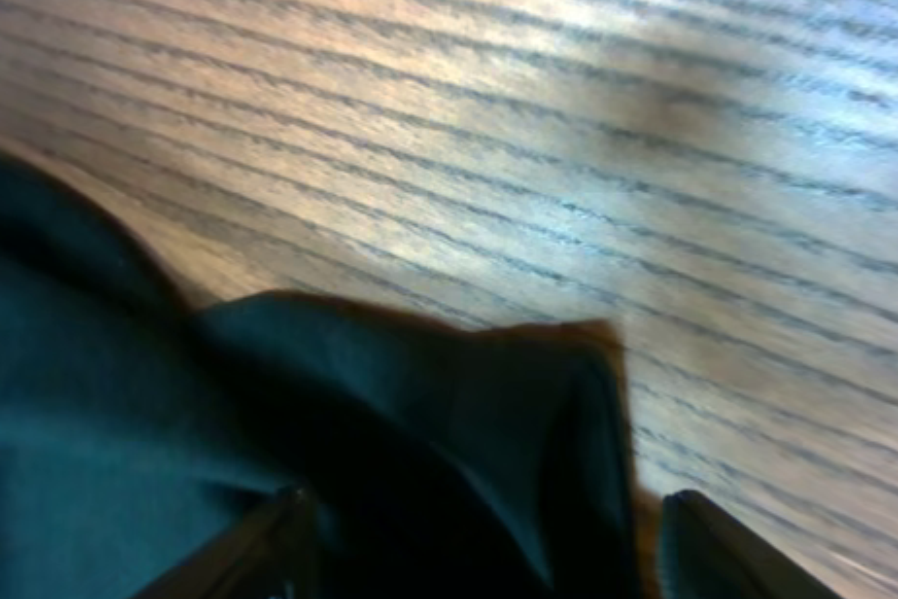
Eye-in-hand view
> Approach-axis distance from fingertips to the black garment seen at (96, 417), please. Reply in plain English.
In the pointing direction, the distance still to close between the jaws and the black garment seen at (96, 417) is 2.6 cm.
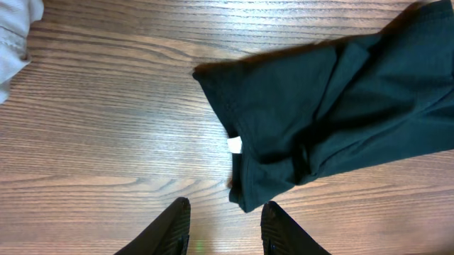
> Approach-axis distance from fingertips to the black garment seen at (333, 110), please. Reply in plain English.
In the pointing direction, the distance still to close between the jaws and the black garment seen at (333, 110) is 17.0 cm.
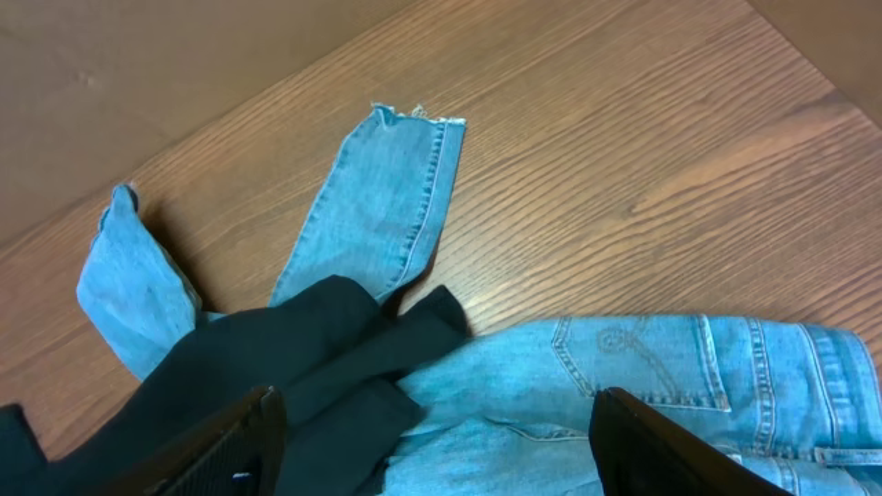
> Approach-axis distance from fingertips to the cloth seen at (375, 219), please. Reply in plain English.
In the pointing direction, the distance still to close between the jaws and the cloth seen at (375, 219) is 40.1 cm.
